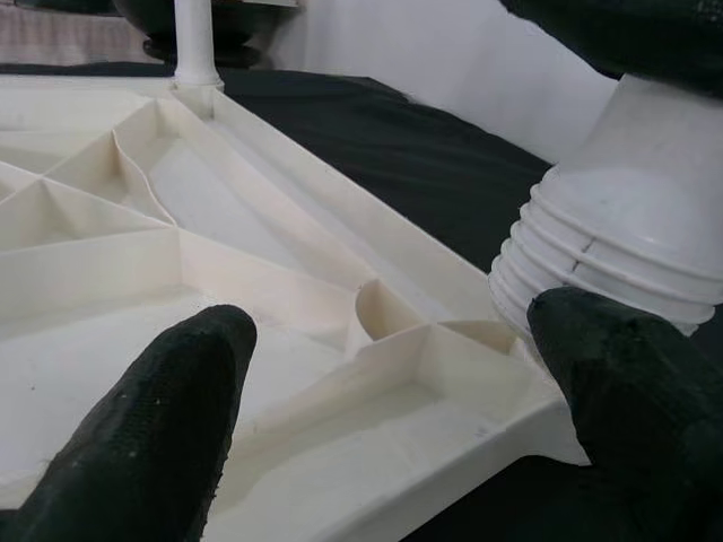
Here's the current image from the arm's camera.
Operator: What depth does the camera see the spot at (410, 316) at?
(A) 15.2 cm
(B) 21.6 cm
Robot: (B)
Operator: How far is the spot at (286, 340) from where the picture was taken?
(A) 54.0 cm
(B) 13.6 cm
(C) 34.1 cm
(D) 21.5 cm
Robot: (D)
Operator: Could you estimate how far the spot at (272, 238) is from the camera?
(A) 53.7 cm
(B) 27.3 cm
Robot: (B)
